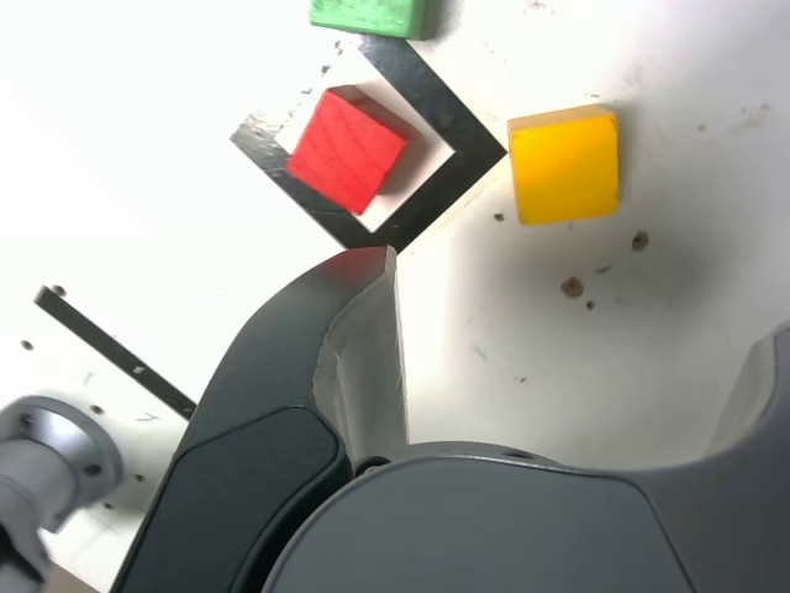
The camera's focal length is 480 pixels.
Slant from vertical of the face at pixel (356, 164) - 89 degrees
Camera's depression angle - 62 degrees
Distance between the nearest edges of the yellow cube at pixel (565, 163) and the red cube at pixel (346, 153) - 0.042 meters
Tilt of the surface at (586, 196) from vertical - 88 degrees
